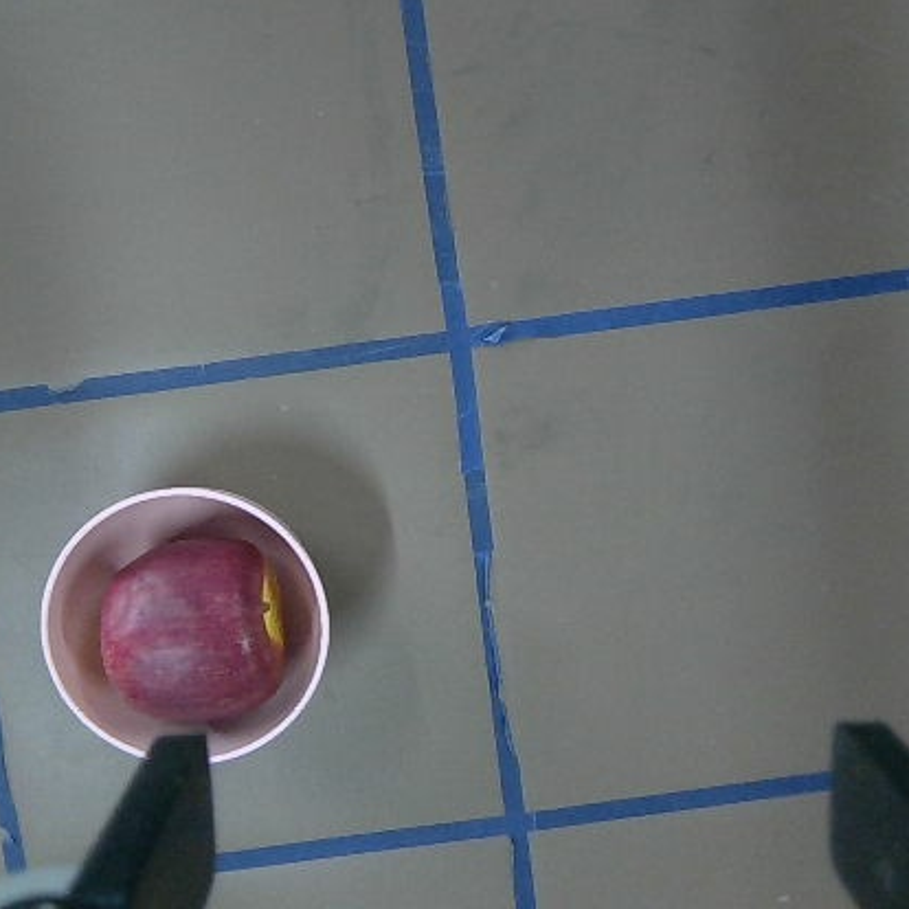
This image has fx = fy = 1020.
**Question:** Does aligning the hand with the apple at (194, 633) involve moving right?
[1] No [2] Yes
**Answer:** [1]

**Question:** How deep is the apple at (194, 633) relative to the fingertips, in the gripper's pointing direction?
[1] 13.4 centimeters [2] 48.8 centimeters [3] 25.6 centimeters
**Answer:** [3]

